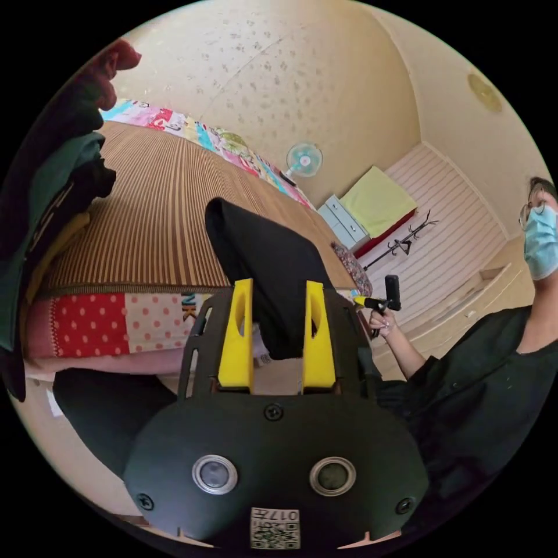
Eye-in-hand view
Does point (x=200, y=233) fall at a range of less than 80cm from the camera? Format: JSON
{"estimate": true}

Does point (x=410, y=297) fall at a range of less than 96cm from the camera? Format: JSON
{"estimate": false}

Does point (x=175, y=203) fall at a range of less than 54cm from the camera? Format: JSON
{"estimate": true}

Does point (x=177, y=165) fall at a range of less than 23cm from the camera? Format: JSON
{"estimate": false}

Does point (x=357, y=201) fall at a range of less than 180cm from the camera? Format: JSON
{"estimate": false}

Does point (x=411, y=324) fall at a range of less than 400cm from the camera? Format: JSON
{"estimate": true}

